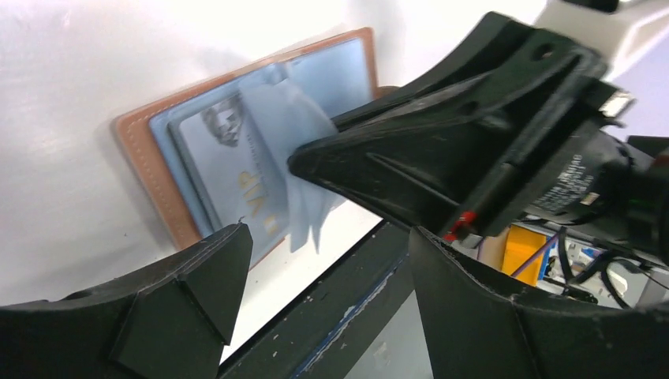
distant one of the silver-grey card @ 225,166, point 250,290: Point 250,290.
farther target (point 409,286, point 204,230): Point 409,286.
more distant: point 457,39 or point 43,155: Point 457,39.
